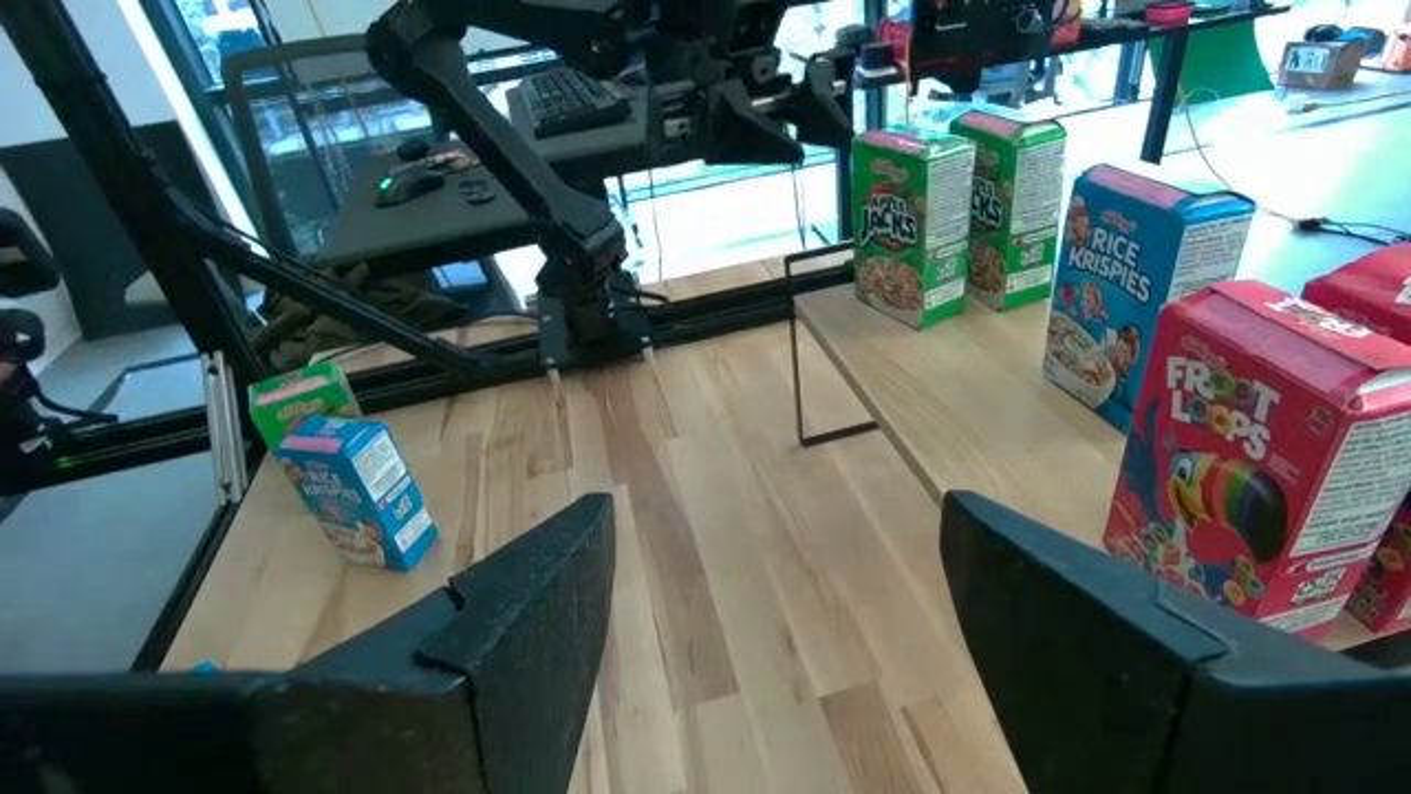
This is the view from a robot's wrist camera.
Of the red-pink box near (1363, 290) and the green cereal box near (913, 164), the one with the larger depth is the green cereal box.
The length of the green cereal box near (913, 164) is about five inches.
